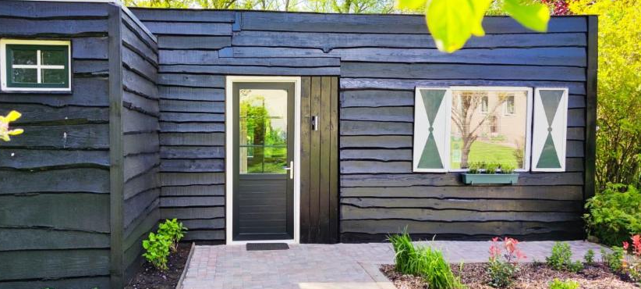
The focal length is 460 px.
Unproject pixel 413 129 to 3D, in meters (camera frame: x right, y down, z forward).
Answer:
(1.05, -0.17, 5.27)

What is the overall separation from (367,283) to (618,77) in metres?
4.15

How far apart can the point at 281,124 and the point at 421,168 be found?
1678 mm

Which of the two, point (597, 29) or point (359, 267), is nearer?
point (359, 267)

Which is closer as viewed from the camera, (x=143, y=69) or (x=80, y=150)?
(x=80, y=150)

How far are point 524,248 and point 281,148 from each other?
114 inches

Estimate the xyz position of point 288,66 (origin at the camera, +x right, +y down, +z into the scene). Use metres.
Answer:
(-0.36, -0.86, 5.03)

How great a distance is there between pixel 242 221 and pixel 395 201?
5.78 ft

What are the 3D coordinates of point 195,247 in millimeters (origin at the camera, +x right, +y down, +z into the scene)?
(-1355, 1117, 4841)

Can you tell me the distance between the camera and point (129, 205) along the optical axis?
3453 millimetres

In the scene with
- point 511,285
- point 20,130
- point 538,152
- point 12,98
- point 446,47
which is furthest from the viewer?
point 538,152

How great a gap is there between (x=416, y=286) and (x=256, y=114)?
253 centimetres

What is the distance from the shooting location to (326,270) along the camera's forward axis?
4155mm

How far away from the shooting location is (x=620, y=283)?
3.89 metres

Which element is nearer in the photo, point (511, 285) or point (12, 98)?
point (12, 98)

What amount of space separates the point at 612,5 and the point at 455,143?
2.99 metres

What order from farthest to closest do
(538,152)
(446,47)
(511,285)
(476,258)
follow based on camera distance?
1. (538,152)
2. (476,258)
3. (511,285)
4. (446,47)

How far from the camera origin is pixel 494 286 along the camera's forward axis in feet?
12.3

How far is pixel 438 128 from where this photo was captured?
5.29 metres

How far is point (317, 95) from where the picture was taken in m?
5.12

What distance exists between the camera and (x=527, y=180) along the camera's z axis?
18.1 feet

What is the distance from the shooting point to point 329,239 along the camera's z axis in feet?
17.1

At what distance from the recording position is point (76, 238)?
318 centimetres
